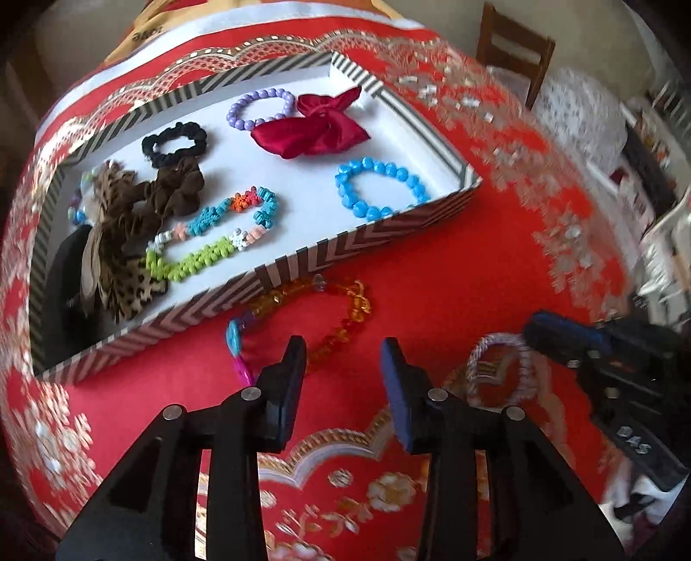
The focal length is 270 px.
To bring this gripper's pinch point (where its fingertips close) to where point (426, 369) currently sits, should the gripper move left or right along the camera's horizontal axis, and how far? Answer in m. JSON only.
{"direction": "right", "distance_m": 0.049}

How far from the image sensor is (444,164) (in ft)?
0.565

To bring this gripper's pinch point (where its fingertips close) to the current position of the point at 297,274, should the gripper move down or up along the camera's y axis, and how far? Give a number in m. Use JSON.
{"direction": "up", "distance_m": 0.039}

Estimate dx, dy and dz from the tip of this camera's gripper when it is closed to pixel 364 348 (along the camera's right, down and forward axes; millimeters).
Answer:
(12, 1, 11)

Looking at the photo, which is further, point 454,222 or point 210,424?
point 454,222

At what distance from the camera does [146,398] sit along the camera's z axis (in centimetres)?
11.7

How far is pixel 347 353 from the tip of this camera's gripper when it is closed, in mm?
11

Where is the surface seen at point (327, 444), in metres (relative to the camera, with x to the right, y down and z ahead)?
(-0.008, 0.086, 0.123)

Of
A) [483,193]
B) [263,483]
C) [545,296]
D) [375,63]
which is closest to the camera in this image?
[263,483]

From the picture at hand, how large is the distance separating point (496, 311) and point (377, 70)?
0.315 m

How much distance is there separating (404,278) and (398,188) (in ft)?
0.227

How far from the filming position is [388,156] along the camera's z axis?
0.194 metres

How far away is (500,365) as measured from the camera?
146 millimetres

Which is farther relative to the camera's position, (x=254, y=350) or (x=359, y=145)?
(x=359, y=145)

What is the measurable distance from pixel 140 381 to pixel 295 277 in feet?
0.388

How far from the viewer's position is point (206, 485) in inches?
4.11

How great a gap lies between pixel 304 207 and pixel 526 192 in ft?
0.706

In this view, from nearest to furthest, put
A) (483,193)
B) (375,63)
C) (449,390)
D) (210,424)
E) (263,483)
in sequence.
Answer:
(210,424) < (263,483) < (449,390) < (483,193) < (375,63)

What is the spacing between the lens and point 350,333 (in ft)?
0.473

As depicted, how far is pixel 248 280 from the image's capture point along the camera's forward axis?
117 millimetres

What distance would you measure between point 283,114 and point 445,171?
0.144 meters

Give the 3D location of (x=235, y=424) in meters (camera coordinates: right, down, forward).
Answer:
(-0.030, 0.040, 0.064)

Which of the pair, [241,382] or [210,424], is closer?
[210,424]

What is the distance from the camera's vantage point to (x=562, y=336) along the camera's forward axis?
106 millimetres

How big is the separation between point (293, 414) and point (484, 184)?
0.229m

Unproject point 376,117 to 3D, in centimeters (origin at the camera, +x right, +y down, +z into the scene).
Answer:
(3.2, -15.2, 21.0)

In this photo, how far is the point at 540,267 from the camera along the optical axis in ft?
0.580
